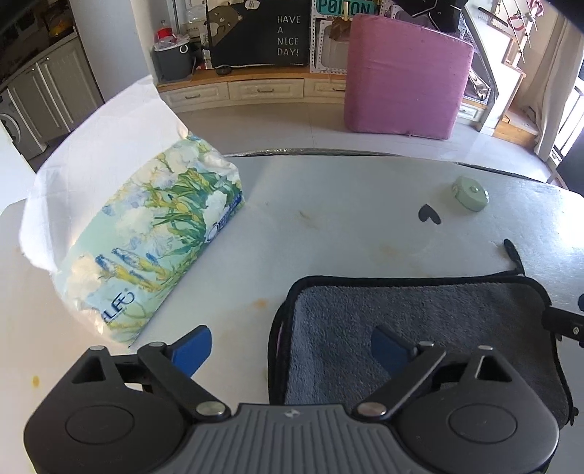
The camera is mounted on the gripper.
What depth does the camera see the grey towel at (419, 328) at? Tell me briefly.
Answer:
I'd estimate 20.1 cm.
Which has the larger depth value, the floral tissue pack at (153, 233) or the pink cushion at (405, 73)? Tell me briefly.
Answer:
Looks like the pink cushion.
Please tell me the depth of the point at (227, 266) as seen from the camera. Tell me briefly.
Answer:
23.4 cm from the camera.
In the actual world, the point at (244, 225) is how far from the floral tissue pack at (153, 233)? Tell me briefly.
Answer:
Roughly 9.7 cm in a straight line.
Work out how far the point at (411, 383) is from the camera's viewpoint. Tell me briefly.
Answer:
Approximately 7.0 cm.
